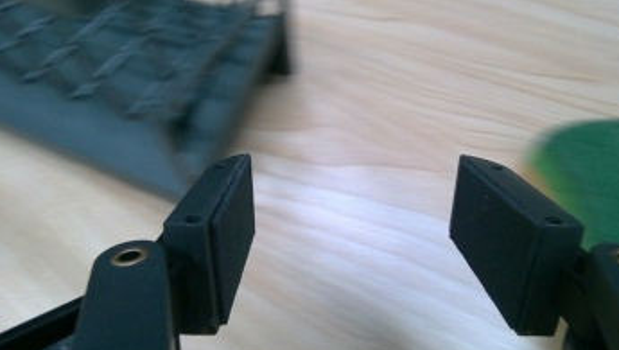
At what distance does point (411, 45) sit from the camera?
223 millimetres

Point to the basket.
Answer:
[124, 63]

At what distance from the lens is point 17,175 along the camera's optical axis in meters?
0.191

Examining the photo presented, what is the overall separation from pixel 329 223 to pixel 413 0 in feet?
0.548

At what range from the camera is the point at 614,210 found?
129 millimetres

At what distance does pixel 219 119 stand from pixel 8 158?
11.7cm

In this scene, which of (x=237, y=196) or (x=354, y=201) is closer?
(x=237, y=196)

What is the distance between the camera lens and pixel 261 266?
6.17 inches

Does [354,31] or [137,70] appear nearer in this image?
[137,70]

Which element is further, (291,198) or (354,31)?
(354,31)

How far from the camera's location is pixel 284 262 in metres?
0.157

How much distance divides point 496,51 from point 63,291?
0.241m

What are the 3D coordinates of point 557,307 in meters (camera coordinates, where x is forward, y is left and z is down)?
(0.073, -0.048, 0.026)

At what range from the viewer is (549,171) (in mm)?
150

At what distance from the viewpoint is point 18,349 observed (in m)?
0.062

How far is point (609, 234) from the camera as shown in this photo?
12.6cm

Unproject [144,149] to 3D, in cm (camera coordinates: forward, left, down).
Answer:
(16.5, 6.9, -1.1)

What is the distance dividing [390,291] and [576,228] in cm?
8.8
